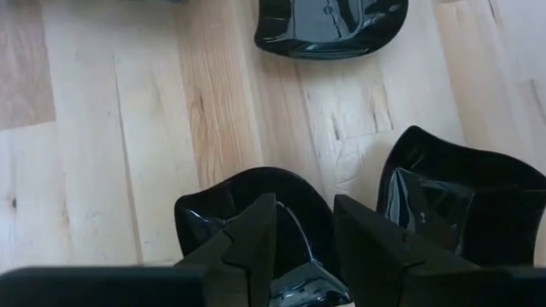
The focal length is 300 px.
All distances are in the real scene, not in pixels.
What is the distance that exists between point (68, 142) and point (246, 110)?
4.64 inches

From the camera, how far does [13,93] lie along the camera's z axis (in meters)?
0.20

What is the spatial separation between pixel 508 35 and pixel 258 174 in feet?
0.64

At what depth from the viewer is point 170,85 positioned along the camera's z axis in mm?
198

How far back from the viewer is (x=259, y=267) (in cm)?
7.0

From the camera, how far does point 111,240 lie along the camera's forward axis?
18.9 cm

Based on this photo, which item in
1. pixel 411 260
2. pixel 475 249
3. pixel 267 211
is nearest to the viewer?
pixel 411 260

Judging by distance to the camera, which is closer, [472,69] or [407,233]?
[407,233]

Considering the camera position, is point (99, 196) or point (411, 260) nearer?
point (411, 260)

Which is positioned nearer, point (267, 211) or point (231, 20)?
point (267, 211)

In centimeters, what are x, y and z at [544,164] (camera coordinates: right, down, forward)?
(17.8, 0.7, 19.1)

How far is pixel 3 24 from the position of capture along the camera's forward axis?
201 mm

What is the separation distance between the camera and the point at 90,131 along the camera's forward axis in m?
0.20

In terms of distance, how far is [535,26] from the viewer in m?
0.20

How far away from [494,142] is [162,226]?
0.733 ft

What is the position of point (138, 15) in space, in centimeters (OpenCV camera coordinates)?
(-9.1, -9.4, 20.1)

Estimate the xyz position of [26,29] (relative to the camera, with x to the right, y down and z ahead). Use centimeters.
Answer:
(-16.6, -8.3, 20.0)

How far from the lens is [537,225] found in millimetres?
159

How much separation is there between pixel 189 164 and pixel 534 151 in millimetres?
226

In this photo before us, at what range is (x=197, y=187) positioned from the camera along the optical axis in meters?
0.19

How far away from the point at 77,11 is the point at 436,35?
24.5cm

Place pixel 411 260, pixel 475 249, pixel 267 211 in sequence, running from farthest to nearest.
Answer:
pixel 475 249
pixel 267 211
pixel 411 260

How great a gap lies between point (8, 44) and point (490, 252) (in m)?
0.33
